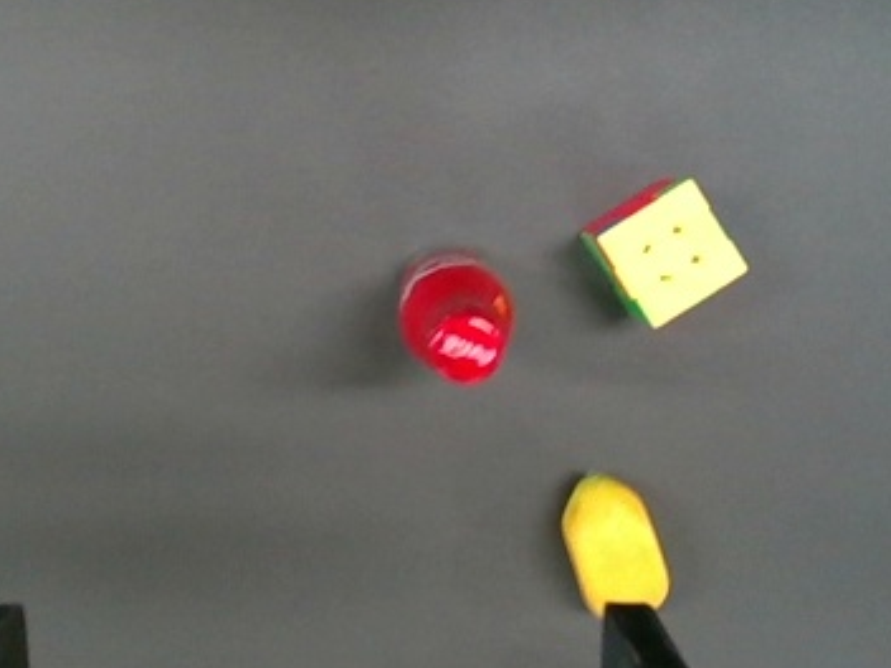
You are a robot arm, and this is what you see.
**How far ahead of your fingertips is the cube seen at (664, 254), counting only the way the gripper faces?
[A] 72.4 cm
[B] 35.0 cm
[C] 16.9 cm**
B

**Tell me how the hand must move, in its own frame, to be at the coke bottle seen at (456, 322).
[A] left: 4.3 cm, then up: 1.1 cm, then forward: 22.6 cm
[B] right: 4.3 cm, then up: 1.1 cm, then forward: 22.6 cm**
B

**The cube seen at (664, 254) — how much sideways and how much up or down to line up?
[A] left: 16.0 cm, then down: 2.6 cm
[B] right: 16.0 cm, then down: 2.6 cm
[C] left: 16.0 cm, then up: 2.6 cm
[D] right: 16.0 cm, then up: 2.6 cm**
D

